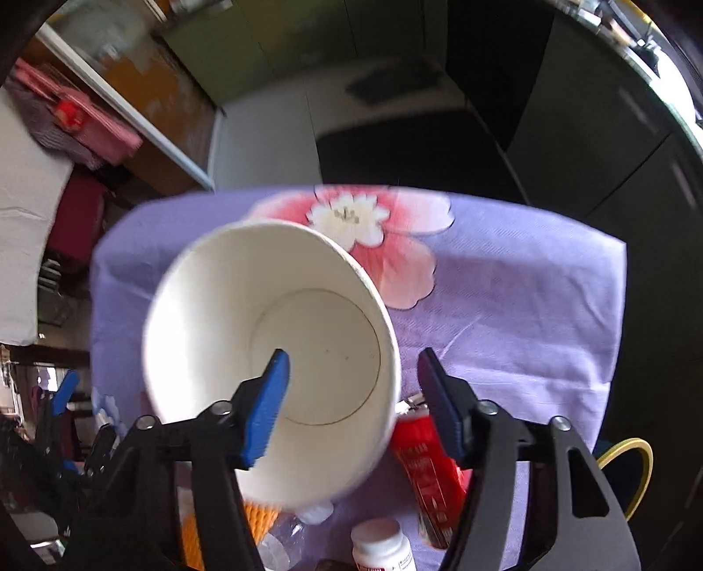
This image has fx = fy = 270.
### What is the depth value of pixel (360,189)? Roughly is fine.
24 centimetres

### how far away is pixel (180,182) from the camera in this shot
Roughly is fine.
106 centimetres

### distance from camera to pixel (266,94)? Roughly is fine.
127 centimetres

### What is the distance between the camera and pixel (250,88)? Roughly is fine.
119 centimetres

### What's the distance to pixel (303,115) from the camera position? Roughly is fine.
119 centimetres

### Pixel (398,173) is how far from the camera? Roughly is fine.
102 centimetres

### Quick one: depth of pixel (149,287)? Roughly is fine.
28 centimetres

